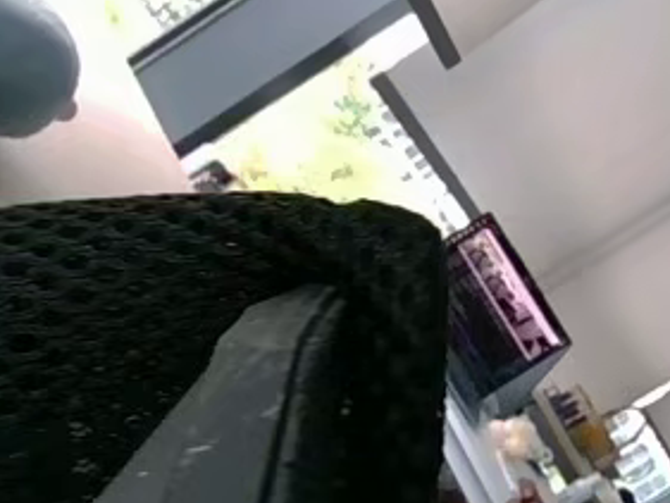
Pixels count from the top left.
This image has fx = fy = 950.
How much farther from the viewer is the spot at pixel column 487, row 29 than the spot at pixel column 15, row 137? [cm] 74.8 centimetres
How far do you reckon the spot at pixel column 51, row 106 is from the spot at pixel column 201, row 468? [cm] 41.8 centimetres
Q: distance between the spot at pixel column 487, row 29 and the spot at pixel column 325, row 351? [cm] 118.8 centimetres
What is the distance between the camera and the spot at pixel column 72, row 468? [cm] 9.7 centimetres
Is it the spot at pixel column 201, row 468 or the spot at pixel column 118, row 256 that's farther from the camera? the spot at pixel column 118, row 256
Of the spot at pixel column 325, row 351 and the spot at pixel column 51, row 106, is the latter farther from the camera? yes
